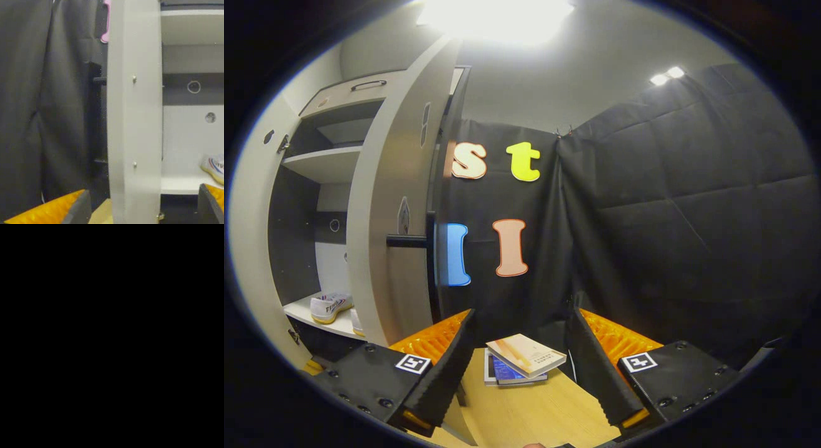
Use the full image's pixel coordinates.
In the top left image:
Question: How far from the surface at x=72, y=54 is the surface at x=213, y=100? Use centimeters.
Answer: That's roughly 80.0 cm.

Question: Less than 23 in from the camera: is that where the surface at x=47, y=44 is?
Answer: no

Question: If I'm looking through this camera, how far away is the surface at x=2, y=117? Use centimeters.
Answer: Roughly 90.5 cm from the viewpoint.

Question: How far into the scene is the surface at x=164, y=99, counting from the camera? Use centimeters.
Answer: Estimated at 69.6 cm.

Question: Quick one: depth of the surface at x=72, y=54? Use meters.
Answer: 1.086 m.

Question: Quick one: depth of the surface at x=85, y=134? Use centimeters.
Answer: About 109.0 cm from the camera.

